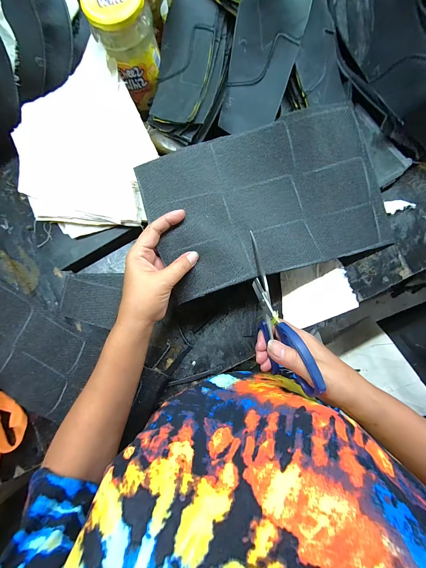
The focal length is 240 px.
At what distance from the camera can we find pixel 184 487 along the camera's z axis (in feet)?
0.598

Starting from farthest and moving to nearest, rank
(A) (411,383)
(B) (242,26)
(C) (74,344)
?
(A) (411,383) → (C) (74,344) → (B) (242,26)

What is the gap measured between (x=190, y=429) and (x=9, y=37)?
19.95 inches

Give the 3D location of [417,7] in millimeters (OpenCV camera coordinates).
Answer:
(235, -317, 271)

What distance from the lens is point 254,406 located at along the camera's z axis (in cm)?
25.6

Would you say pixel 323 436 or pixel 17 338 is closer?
pixel 323 436

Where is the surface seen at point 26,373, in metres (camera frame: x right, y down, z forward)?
(-0.294, 0.141, 0.371)

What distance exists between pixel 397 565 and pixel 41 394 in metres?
0.439

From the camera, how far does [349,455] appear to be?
185mm

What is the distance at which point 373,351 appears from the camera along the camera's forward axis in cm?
53.1

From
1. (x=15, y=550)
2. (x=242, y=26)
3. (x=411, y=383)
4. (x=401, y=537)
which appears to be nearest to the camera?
(x=401, y=537)

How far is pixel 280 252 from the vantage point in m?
0.308

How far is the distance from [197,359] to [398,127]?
0.435 m

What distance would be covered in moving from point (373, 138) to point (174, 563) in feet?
1.665

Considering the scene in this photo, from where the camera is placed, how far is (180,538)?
155 millimetres

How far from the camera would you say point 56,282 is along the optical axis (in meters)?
0.387

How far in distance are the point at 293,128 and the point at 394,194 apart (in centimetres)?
18.7

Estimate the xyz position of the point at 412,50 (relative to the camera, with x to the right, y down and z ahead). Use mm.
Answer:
(243, -285, 288)

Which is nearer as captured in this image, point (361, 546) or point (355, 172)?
point (361, 546)

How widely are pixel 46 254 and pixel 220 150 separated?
313mm

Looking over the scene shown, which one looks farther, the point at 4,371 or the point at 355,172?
the point at 4,371

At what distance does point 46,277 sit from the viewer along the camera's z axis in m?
0.390

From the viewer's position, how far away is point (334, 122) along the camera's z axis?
32.1 cm
